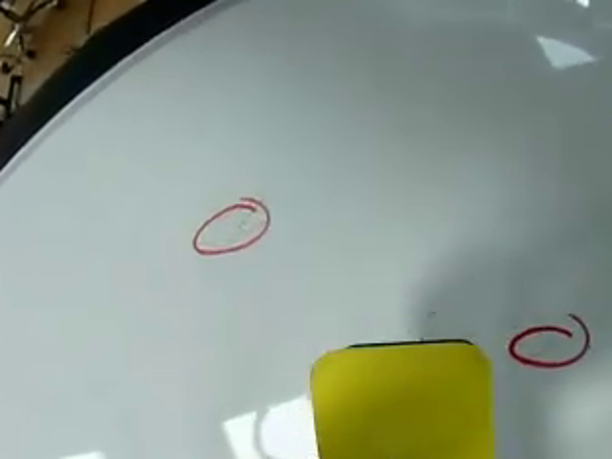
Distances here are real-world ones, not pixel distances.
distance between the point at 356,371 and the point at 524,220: 11.0 cm
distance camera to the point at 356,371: 9.6 cm
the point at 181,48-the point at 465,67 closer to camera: the point at 465,67
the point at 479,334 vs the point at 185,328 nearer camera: the point at 479,334
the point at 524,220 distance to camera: 15.9 cm
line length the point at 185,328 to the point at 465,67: 19.0 cm
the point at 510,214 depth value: 16.2 cm
